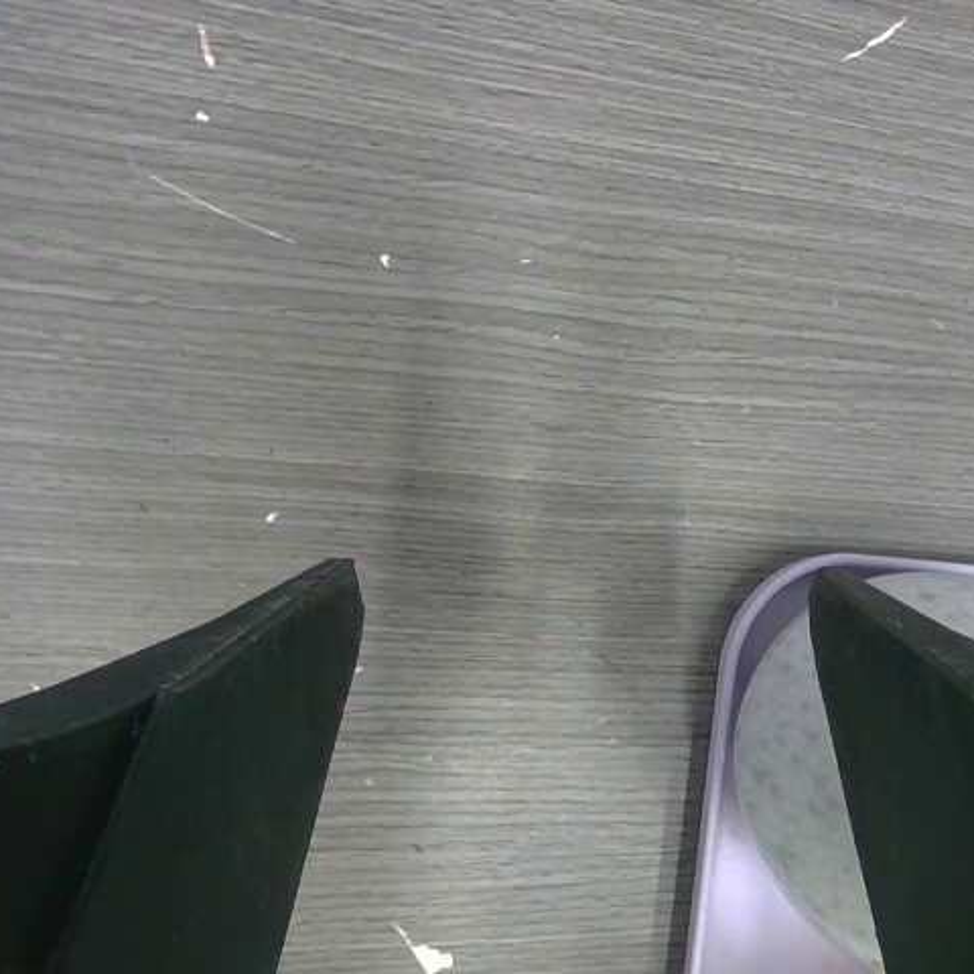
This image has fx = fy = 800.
How far apart are the jaw tips and the tray at [745, 928]? Roughly is fine.
Answer:
0.14 m.
